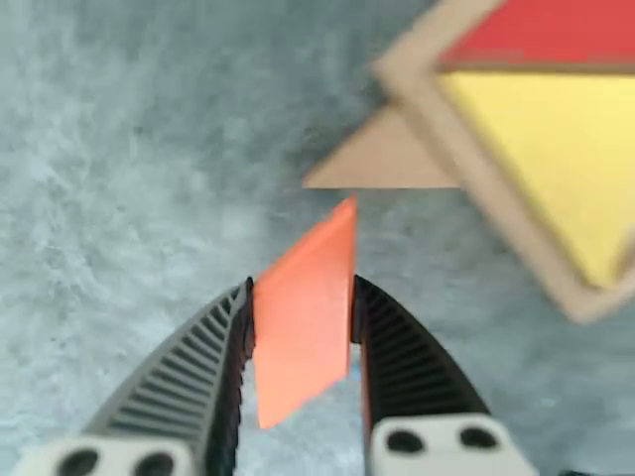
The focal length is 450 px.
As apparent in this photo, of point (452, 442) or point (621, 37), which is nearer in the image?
point (452, 442)

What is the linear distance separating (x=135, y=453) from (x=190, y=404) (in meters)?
0.015

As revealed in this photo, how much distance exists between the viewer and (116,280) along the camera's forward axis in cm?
15.4

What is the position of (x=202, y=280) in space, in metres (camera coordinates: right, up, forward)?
(-0.036, -0.016, 0.155)

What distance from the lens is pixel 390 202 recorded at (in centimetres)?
14.2

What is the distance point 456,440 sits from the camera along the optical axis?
0.239 ft

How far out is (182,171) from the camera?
0.136 metres

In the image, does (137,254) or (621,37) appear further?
(137,254)

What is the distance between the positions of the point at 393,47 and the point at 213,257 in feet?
0.277

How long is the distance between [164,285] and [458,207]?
0.101 metres

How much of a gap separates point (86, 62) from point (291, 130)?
0.190 feet

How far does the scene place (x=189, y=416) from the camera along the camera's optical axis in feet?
0.265

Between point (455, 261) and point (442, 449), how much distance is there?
0.092m

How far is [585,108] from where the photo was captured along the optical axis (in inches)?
4.81

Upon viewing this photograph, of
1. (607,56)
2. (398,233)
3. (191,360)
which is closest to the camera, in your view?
(191,360)

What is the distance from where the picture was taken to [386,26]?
118mm

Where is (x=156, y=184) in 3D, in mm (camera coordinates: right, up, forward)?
(-46, 14, 138)

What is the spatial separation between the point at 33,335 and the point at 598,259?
19.8 centimetres

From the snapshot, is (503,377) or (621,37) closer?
(621,37)

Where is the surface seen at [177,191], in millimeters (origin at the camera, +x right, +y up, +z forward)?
(-40, 12, 139)

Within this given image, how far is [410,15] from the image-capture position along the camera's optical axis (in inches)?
4.59

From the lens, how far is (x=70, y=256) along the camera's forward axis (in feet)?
0.491

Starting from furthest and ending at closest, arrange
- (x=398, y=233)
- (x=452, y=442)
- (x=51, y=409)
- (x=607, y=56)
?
(x=51, y=409)
(x=398, y=233)
(x=607, y=56)
(x=452, y=442)
